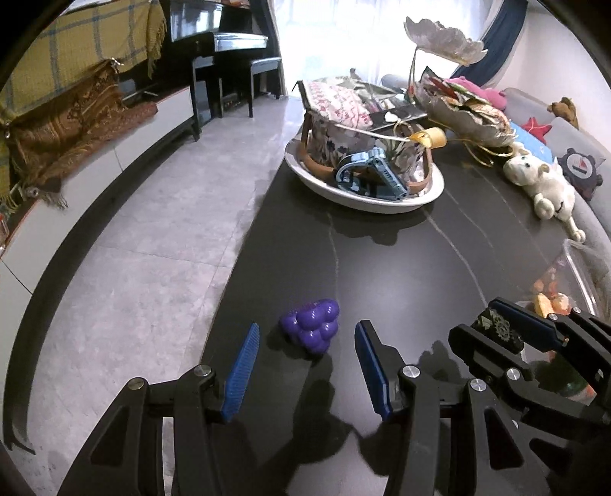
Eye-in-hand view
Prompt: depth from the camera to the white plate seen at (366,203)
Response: 22.4 cm

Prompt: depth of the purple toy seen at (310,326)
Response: 13.0 cm

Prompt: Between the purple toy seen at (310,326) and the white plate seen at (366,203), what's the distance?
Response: 14.6 cm

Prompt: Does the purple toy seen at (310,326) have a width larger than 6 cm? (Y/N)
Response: N

